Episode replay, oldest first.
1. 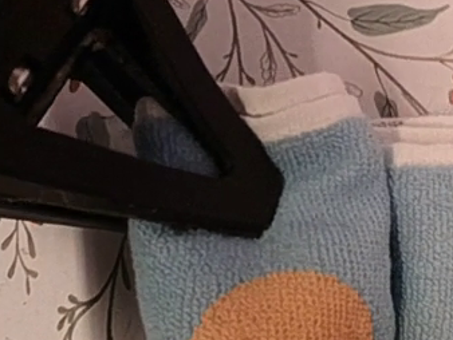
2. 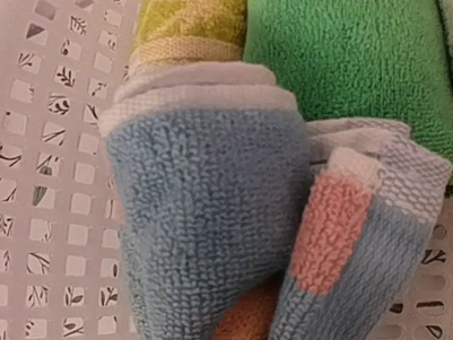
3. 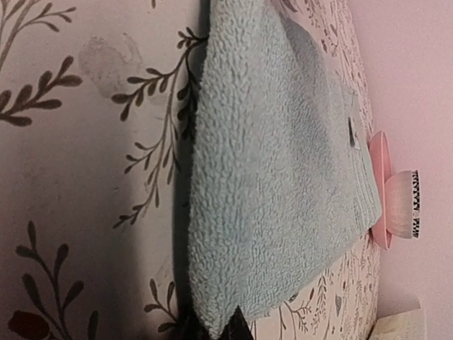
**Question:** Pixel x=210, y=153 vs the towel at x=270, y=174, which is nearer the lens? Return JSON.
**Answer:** {"estimate": "pixel x=210, y=153"}

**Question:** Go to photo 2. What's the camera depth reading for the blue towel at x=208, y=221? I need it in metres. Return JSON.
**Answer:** {"estimate_m": 0.066}

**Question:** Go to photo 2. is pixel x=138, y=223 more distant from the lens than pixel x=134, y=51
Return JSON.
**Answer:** {"estimate": false}

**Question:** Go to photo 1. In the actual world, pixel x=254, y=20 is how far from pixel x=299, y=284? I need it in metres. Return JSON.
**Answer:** {"estimate_m": 0.097}

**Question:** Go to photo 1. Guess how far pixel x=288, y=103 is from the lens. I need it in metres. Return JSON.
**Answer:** {"estimate_m": 0.110}

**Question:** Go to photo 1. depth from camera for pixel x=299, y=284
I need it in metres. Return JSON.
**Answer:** {"estimate_m": 0.095}

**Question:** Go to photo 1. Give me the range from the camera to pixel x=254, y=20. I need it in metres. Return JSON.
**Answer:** {"estimate_m": 0.154}

